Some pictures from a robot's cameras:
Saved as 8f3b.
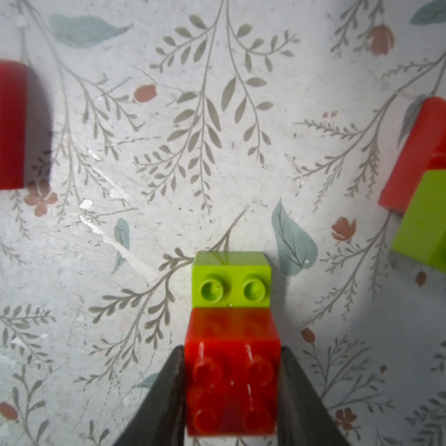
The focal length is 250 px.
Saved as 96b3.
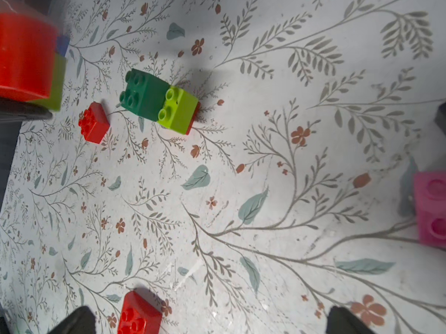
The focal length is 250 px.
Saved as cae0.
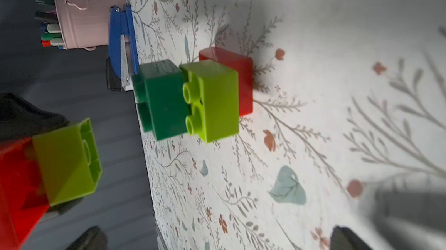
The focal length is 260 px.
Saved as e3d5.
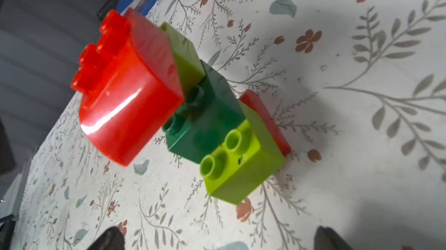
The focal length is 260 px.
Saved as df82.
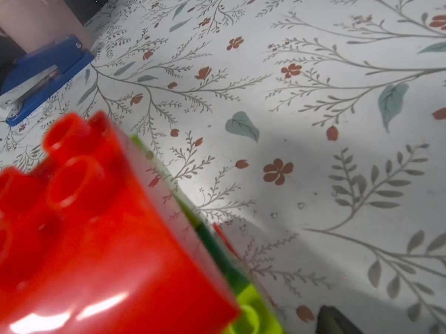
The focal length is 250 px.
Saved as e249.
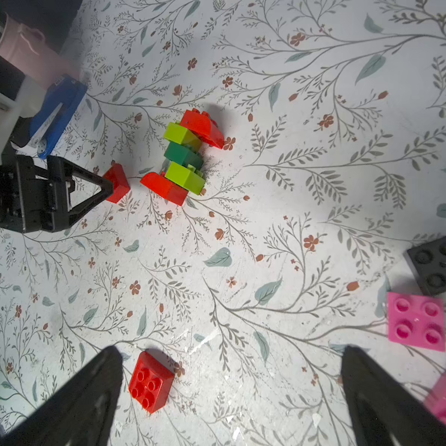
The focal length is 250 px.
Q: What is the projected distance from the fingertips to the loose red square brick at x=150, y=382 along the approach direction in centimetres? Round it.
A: 9
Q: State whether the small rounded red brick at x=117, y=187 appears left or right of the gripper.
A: left
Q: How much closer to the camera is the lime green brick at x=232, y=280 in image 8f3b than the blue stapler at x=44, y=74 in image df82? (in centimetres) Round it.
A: 24
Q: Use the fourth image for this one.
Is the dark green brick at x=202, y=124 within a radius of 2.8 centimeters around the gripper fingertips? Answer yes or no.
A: No.
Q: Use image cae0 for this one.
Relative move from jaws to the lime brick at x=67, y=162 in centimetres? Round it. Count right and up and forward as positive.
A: -7, +1, +3
